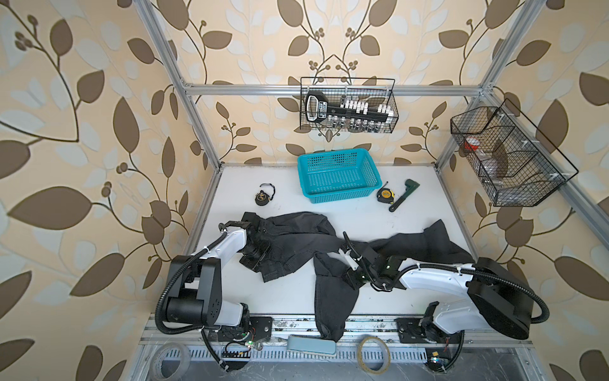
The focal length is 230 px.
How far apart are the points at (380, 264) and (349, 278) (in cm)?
13.2
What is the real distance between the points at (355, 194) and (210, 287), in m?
0.733
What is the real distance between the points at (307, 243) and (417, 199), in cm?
58.0
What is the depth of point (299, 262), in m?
0.876
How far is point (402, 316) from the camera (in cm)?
78.7
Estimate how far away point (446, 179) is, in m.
1.229
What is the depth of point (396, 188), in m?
1.121
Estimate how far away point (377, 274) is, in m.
0.665
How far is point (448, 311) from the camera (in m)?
0.601
